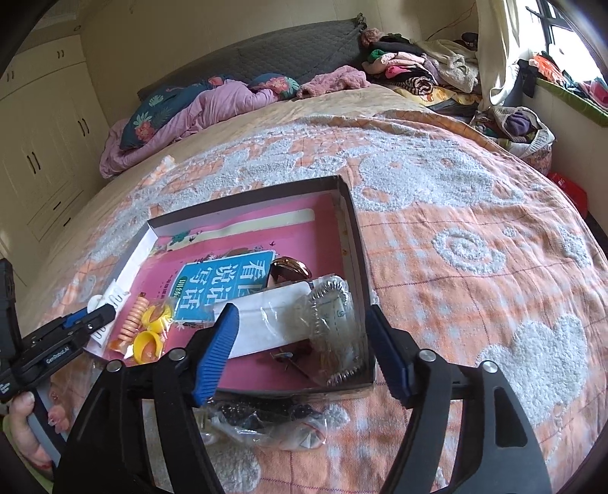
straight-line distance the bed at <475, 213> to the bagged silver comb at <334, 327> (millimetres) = 226
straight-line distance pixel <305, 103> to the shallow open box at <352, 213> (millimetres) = 1030
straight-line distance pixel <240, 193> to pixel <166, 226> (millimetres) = 140
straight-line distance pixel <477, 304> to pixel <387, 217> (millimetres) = 137
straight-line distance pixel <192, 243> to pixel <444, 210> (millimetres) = 321
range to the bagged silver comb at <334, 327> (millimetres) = 126
